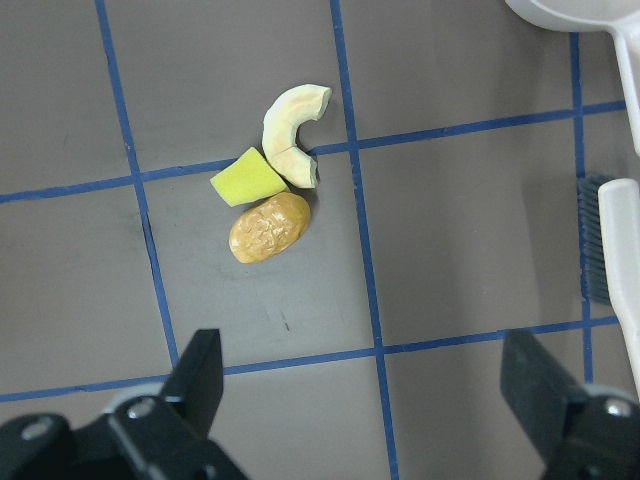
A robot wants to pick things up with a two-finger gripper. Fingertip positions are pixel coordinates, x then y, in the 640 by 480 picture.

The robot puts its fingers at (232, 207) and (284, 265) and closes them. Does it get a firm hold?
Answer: Yes

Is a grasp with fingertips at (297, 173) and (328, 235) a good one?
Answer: No

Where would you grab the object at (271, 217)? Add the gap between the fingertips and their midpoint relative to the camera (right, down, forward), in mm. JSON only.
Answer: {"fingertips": [[254, 198], [289, 257]], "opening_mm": 75, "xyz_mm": [-57, -11, 501]}

